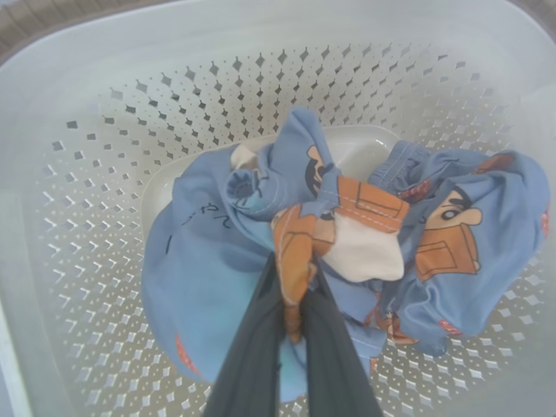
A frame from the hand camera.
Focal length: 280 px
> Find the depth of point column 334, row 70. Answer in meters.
Roughly 0.179 meters from the viewpoint.
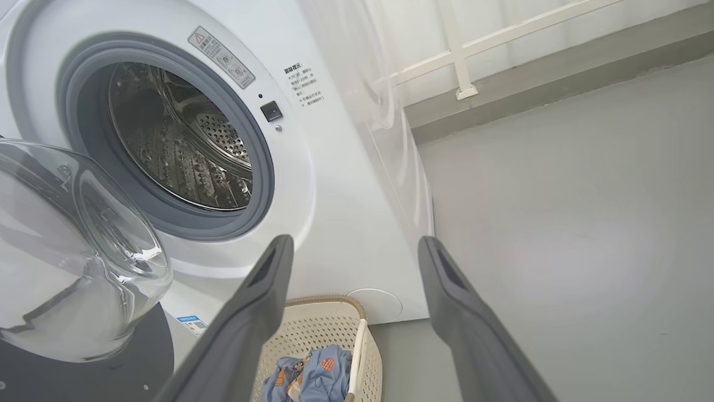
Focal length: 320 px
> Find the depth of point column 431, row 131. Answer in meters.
Roughly 1.209 meters from the viewpoint.
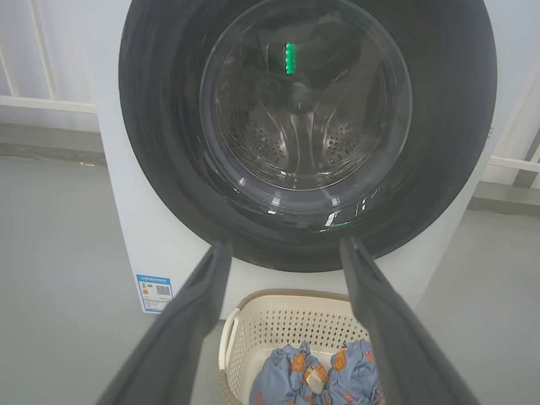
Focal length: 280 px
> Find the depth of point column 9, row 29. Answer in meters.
Roughly 1.223 meters from the viewpoint.
